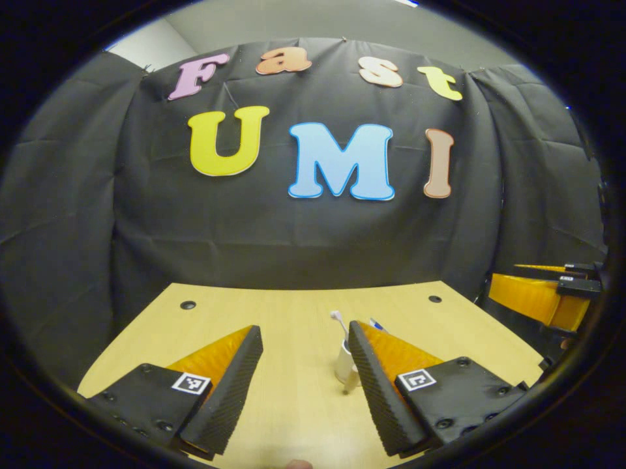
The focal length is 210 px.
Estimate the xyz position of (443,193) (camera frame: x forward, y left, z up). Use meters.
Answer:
(0.659, -0.490, 0.177)

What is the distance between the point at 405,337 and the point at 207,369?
510mm

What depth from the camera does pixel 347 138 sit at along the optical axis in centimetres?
63.8

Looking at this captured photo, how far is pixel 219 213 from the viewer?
664 millimetres

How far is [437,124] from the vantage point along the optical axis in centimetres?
58.9

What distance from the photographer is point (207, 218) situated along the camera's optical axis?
664 millimetres

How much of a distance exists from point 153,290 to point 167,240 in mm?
306

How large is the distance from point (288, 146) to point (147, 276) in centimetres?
84.3

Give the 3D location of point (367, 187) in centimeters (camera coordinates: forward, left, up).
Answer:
(68.7, -18.9, 18.2)

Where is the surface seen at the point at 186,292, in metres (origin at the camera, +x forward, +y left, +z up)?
(0.640, 0.465, -0.245)

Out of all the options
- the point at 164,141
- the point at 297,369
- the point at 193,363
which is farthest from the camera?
the point at 164,141

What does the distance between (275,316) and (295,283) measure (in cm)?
20.8

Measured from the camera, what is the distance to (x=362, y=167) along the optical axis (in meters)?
0.666

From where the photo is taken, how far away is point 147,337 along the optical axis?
1.163 ft

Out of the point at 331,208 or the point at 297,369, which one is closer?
the point at 297,369

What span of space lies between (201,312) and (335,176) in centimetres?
65.7

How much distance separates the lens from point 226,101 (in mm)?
553

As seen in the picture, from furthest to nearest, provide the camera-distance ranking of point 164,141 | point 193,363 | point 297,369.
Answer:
1. point 164,141
2. point 297,369
3. point 193,363

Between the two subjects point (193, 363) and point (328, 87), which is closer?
point (193, 363)

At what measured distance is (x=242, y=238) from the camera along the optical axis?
0.696 metres

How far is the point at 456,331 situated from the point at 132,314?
142.8 centimetres

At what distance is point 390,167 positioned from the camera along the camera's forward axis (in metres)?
0.657
